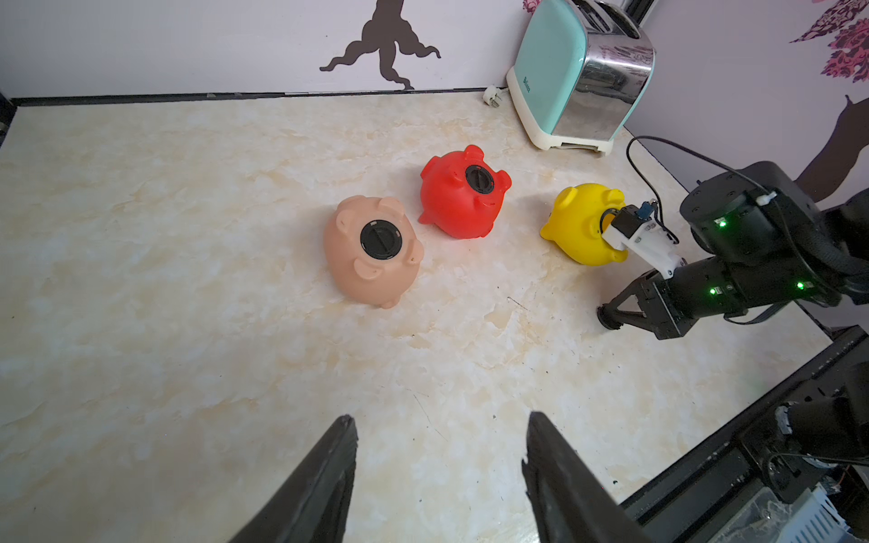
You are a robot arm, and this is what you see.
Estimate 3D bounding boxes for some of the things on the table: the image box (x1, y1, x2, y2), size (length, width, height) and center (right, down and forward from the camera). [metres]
- pink piggy bank: [324, 195, 424, 309]; [0.100, 0.089, 0.105]; [-0.072, -0.007, 0.350] m
- red piggy bank: [419, 145, 511, 238]; [0.110, 0.092, 0.102]; [0.032, -0.089, 0.424] m

